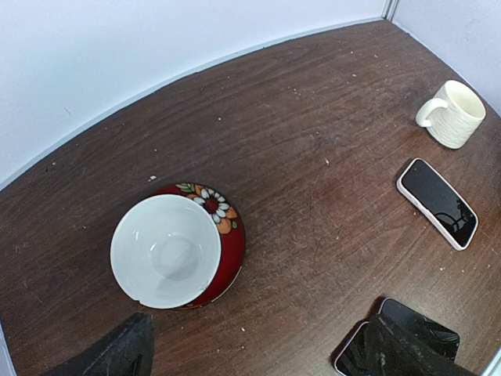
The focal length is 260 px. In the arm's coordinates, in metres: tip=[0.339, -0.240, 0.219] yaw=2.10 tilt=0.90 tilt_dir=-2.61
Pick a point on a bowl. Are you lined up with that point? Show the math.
Bowl: at (166, 242)
Going straight down, the gripper lands at: (259, 325)
Gap right in the image ≈ -0.108 m
Gap up in the image ≈ 0.089 m
Image right, in the arm's axes = (cos(yaw), sin(yaw)) = (cos(2.10), sin(2.10)) = (-0.505, 0.863)
Image up, in the arm's axes = (-sin(yaw), cos(yaw)) = (-0.863, -0.505)
Move = gap right · image right + gap up · image up = -0.108 · (-0.505, 0.863) + 0.089 · (-0.863, -0.505) = (-0.022, -0.138) m
Goal = tip + move = (0.339, -0.240) + (-0.022, -0.138) = (0.317, -0.378) m
Length of the move = √((-0.022)² + (-0.138)²) = 0.140 m
Lined up (within 0.02 m)? 0.140 ≥ 0.02, so no
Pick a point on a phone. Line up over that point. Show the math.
Phone: at (421, 184)
Going straight down, the gripper lands at: (259, 325)
Gap right in the image ≈ 0.242 m
Gap up in the image ≈ 0.178 m
Image right, in the arm's axes = (cos(yaw), sin(yaw)) = (cos(2.10), sin(2.10)) = (-0.505, 0.863)
Image up, in the arm's axes = (-sin(yaw), cos(yaw)) = (-0.863, -0.505)
Move = gap right · image right + gap up · image up = 0.242 · (-0.505, 0.863) + 0.178 · (-0.863, -0.505) = (-0.276, 0.119) m
Goal = tip + move = (0.339, -0.240) + (-0.276, 0.119) = (0.063, -0.121) m
Length of the move = √((-0.276)² + 0.119²) = 0.301 m
Lined up before moving (within 0.02 m)? 0.301 ≥ 0.02, so no
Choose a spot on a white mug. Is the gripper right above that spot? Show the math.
White mug: at (452, 113)
Going straight down, the gripper lands at: (259, 325)
Gap right in the image ≈ 0.315 m
Gap up in the image ≈ 0.279 m
Image right, in the arm's axes = (cos(yaw), sin(yaw)) = (cos(2.10), sin(2.10)) = (-0.505, 0.863)
Image up, in the arm's axes = (-sin(yaw), cos(yaw)) = (-0.863, -0.505)
Move = gap right · image right + gap up · image up = 0.315 · (-0.505, 0.863) + 0.279 · (-0.863, -0.505) = (-0.400, 0.131) m
Goal = tip + move = (0.339, -0.240) + (-0.400, 0.131) = (-0.061, -0.109) m
Length of the move = √((-0.400)² + 0.131²) = 0.421 m
Lined up (within 0.02 m)? 0.421 ≥ 0.02, so no
